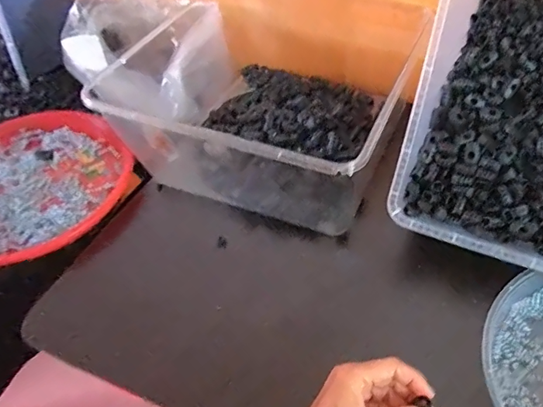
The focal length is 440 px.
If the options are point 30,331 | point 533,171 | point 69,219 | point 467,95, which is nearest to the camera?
point 533,171

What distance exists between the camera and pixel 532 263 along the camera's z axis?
380 millimetres

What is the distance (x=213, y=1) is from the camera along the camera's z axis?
635 mm

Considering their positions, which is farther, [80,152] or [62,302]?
[80,152]

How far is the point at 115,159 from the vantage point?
0.629 meters

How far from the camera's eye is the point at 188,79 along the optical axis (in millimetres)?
633

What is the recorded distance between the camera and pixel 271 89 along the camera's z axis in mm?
651

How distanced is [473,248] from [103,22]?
24.71 inches

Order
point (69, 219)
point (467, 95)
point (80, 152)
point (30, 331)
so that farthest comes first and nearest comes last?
1. point (80, 152)
2. point (69, 219)
3. point (30, 331)
4. point (467, 95)

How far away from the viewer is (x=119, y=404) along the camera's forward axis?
122.4 cm

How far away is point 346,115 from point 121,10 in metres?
0.388

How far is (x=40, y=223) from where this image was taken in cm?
56.1

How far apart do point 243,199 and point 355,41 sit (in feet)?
0.920

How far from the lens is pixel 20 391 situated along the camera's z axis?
3.872 feet

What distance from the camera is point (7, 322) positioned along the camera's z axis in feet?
2.027

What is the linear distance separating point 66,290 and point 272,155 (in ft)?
0.919

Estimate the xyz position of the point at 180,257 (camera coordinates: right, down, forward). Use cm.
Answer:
(-9.9, 6.2, 52.7)

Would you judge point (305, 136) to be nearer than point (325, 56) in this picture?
Yes

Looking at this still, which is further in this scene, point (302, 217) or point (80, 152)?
point (80, 152)

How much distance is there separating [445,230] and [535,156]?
11.4cm

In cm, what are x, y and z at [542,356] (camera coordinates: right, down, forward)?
(25.5, 14.5, 37.8)

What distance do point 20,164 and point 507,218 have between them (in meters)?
0.596

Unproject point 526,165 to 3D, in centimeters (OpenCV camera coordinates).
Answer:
(24.9, -3.8, 40.0)
